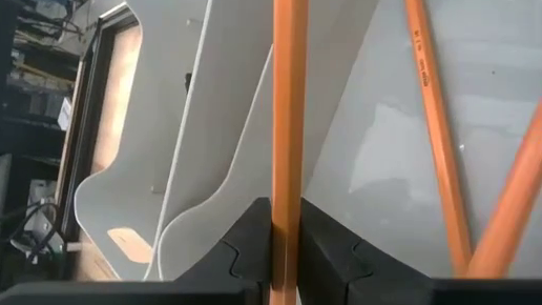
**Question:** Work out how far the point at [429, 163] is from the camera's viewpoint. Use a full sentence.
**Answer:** Relative to the camera, the point at [429, 163] sits at a depth of 154 mm.

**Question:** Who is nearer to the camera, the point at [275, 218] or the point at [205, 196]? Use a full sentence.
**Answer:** From the camera's viewpoint, the closer of the point at [275, 218] and the point at [205, 196] is the point at [275, 218].

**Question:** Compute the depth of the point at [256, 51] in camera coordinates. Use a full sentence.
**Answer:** From where the picture was taken, the point at [256, 51] is about 167 mm away.

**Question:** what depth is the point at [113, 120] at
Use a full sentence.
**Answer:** Relative to the camera, the point at [113, 120] sits at a depth of 437 mm.

